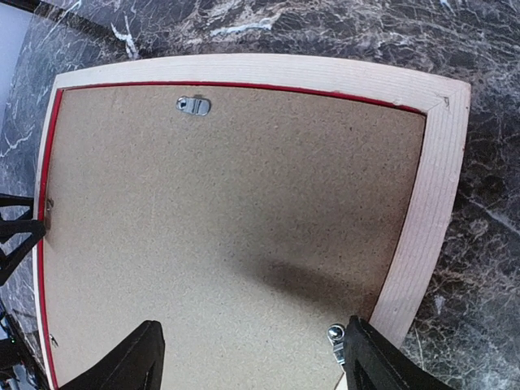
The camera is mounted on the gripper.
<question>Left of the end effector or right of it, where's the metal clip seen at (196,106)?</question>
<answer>Left.</answer>
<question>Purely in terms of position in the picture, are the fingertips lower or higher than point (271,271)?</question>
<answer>Lower.</answer>
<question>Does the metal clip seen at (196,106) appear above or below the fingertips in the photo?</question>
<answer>Above.</answer>
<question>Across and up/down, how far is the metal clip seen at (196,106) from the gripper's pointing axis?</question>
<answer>Left: 1.2 in, then up: 2.7 in.</answer>
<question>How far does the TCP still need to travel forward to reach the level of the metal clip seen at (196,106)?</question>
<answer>3.5 in.</answer>
